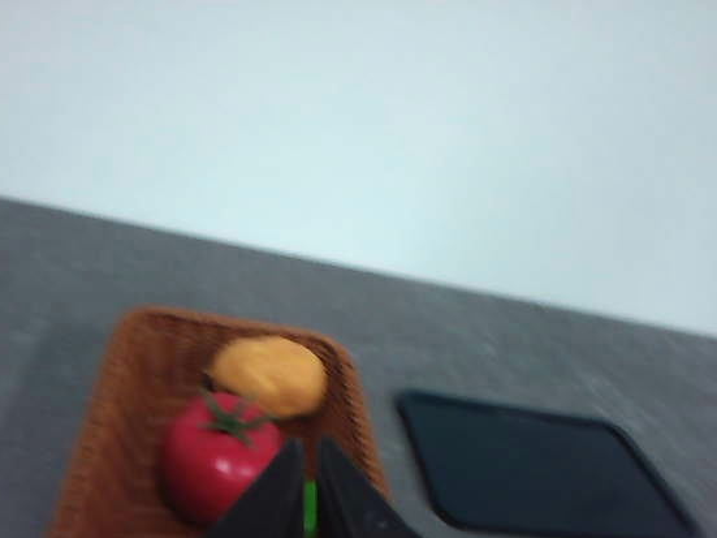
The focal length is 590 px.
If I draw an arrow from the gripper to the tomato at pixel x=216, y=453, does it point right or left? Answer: left
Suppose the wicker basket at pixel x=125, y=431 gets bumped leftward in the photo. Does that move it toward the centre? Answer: no
